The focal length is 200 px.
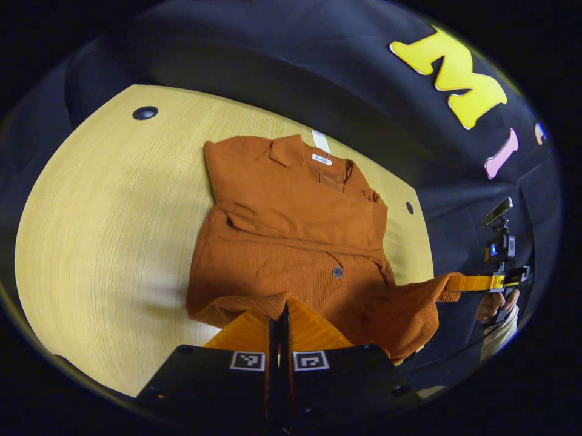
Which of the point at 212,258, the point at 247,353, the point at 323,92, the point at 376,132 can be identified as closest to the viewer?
the point at 247,353

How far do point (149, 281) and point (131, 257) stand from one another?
0.05 metres

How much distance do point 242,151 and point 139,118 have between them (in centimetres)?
23.7

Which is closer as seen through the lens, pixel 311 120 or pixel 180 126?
pixel 180 126

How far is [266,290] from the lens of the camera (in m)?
0.25

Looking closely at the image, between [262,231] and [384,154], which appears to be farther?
[384,154]

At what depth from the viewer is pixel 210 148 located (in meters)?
0.28

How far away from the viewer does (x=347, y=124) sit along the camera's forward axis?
1.342 ft

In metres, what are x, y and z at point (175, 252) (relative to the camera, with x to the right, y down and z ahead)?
(-0.157, 0.052, 0.227)

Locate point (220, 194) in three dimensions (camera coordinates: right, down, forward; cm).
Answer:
(-10.3, -4.0, 27.0)

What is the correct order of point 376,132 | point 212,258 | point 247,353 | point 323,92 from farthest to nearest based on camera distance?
point 376,132 > point 323,92 > point 212,258 > point 247,353

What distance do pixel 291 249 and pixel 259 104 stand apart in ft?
1.19

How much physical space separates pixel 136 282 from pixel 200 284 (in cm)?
9.6

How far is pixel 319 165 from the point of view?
39.8 centimetres

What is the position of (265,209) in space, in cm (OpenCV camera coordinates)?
(-3.8, -1.4, 28.7)

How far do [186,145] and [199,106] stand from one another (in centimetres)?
12.7

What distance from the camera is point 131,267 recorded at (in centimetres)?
18.7

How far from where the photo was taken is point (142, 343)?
148mm

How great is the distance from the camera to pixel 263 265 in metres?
0.26

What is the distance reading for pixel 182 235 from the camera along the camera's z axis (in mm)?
239

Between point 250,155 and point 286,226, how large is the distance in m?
0.16

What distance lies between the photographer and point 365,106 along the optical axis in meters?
0.34

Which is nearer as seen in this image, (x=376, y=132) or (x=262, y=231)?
(x=262, y=231)
